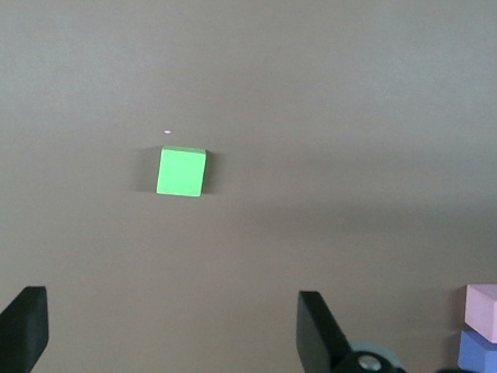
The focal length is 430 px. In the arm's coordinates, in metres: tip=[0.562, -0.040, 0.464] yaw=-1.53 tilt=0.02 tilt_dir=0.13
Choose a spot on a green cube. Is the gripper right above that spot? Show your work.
Green cube: pixel (180, 170)
Going straight down, the gripper lands at: (193, 177)
Offset right in the picture ≈ -0.018 m
Offset up in the picture ≈ 0.010 m
Picture right, in the arm's axes = (cos(yaw), sin(yaw)) = (cos(-1.53), sin(-1.53)) = (0.041, -0.999)
Picture up, in the arm's axes = (-sin(yaw), cos(yaw)) = (0.999, 0.041)
Move = offset right × picture right + offset up × picture up = -0.018 × (0.041, -0.999) + 0.010 × (0.999, 0.041) = (0.009, 0.018) m
New position = tip + move = (0.562, -0.040) + (0.009, 0.018) = (0.571, -0.022) m
Length of the move = √(0.009² + 0.018²) = 0.02012 m
Lined up (within 0.02 m)? 0.02012 ≥ 0.02, so no
